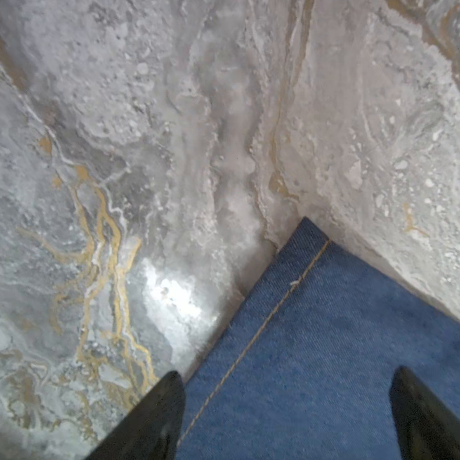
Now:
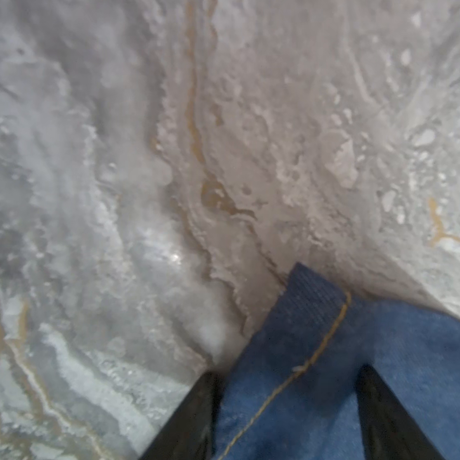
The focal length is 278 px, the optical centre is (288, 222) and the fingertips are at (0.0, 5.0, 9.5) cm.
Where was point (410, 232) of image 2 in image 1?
[391, 222]
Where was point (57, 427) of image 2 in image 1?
[125, 349]
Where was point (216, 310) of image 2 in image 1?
[263, 263]
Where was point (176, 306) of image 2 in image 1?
[237, 257]
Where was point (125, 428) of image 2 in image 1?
[175, 357]
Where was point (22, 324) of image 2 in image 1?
[132, 257]
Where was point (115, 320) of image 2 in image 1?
[194, 262]
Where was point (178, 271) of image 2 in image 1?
[244, 230]
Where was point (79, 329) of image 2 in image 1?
[168, 266]
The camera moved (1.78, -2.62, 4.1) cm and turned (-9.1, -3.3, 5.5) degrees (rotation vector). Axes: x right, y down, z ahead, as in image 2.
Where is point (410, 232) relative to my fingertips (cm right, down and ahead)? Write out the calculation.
In image 1: (391, 222)
Lens distortion: small
With the camera's turn undone = (391, 222) rotated by (9.1, 3.3, -5.5) degrees = (409, 166)
Parallax in y = 166 - 232 = -66 px
Pixels from centre = 166 - 222 = -56 px
Depth = (focal length · move down - pixels from centre · move ahead) / parallax = (278 · (-2.62) - (-56) · 4.1) / (-66) = (-728.36 - (-229.6)) / (-66) = -498.76 / (-66) = 7.6 cm
Right of the camera = (x - centre x) · depth / focal length = (410 - 288) · 7.6 / 278 = 3.3 cm
Down from the camera = (y - centre y) · depth / focal length = (232 - 222) · 7.6 / 278 = 0.3 cm
From the fingertips = (right, down, depth) - fingertips = (3.3, 0.3, 7.6) - (0.0, 5.0, 9.5) = (3.3, -4.7, -1.9) cm
Is that point where the fingertips would close? no
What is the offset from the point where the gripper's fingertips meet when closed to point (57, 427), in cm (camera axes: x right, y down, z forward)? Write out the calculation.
In image 1: (125, 349)
Lens distortion: small
With the camera's turn undone = (125, 349) rotated by (9.1, 3.3, -5.5) degrees = (164, 309)
Parallax in y = 309 - 427 = -118 px
Pixels from centre = 309 - 222 = 87 px
Depth = (focal length · move down - pixels from centre · move ahead) / parallax = (278 · (-2.62) - 87 · 4.1) / (-118) = (-728.36 - 356.7) / (-118) = -1085.06 / (-118) = 9.2 cm
Right of the camera ≈ -7.6 cm
Down from the camera ≈ 6.3 cm
From the fingertips = (right, down, depth) - fingertips = (-7.6, 6.3, 9.2) - (0.0, 5.0, 9.5) = (-7.6, 1.3, -0.3) cm
Is that point where the fingertips would close? no
